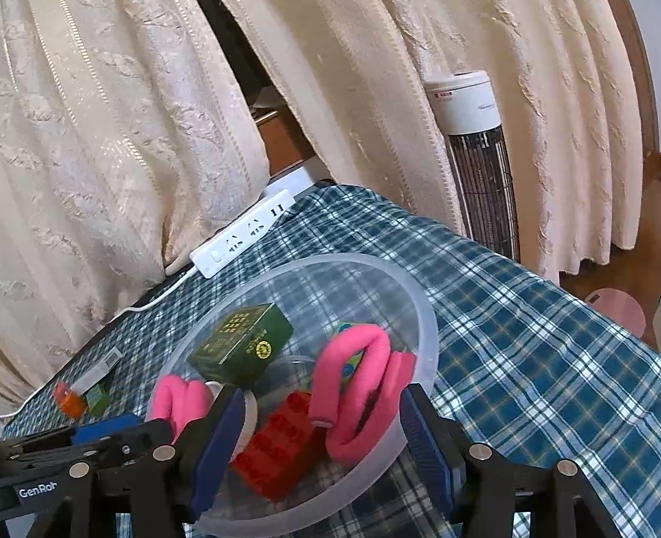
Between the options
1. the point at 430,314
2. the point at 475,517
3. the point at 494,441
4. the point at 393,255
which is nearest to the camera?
the point at 475,517

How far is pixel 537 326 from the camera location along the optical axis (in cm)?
15.6

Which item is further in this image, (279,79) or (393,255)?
(279,79)

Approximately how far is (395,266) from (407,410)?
0.127 meters

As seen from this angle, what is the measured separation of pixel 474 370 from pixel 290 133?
1.658 ft

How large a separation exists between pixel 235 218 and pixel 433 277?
32.7cm

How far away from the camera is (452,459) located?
0.217 ft

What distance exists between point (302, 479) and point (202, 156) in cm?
38.2

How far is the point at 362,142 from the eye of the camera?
521 mm

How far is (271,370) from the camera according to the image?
23.1 cm

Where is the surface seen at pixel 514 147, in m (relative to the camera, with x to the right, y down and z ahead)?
(0.430, -0.301, 0.615)

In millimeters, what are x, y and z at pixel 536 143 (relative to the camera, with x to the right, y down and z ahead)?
(460, -297, 562)

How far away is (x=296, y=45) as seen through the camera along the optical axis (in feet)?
1.428

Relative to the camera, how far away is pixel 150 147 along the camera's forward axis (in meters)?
0.440

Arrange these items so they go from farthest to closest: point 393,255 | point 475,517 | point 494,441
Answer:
point 393,255 > point 494,441 > point 475,517

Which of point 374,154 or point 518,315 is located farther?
point 374,154

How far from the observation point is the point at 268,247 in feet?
1.391

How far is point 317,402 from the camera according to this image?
14.9 centimetres

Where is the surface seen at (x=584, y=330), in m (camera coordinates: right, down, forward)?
(0.147, 0.030, 0.136)

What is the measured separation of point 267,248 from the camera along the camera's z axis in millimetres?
423

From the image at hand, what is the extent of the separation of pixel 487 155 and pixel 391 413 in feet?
1.630

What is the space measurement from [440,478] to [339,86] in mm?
532

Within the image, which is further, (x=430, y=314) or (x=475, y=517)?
(x=430, y=314)
